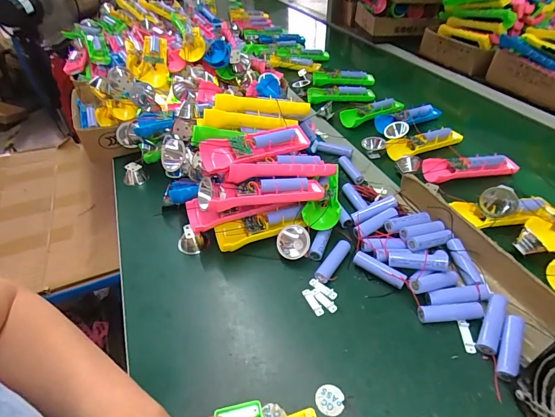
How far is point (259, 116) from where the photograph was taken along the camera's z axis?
0.542 meters

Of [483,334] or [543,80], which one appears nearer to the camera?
[483,334]

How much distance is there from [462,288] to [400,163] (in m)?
0.255

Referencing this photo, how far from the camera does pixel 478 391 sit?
32.2 cm

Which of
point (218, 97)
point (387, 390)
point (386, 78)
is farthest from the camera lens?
point (386, 78)

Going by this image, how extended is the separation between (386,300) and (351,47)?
1.110 m

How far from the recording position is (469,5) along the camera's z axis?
82.4cm

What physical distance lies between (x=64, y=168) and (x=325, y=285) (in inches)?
34.46

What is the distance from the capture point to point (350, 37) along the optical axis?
1.188 metres

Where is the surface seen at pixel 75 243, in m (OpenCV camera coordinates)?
(-0.441, 0.077, 0.738)

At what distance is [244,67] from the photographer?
0.670 m

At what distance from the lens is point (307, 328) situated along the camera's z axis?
1.257 ft

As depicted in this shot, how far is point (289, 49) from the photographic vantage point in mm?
1051

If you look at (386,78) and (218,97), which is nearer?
(218,97)

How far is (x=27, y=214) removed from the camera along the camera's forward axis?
0.830m

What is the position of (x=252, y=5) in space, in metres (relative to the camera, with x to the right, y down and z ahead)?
(-0.161, -1.308, 2.182)

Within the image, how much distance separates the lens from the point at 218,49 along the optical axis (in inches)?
26.48

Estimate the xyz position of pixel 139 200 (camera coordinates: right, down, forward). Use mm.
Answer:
(-239, -13, 584)

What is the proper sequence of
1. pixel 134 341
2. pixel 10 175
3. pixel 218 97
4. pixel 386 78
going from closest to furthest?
pixel 134 341
pixel 218 97
pixel 10 175
pixel 386 78

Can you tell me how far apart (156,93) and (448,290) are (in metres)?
0.590

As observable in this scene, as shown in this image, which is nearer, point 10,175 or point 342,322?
point 342,322

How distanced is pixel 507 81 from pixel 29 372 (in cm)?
99.5

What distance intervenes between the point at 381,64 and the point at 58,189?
41.45 inches
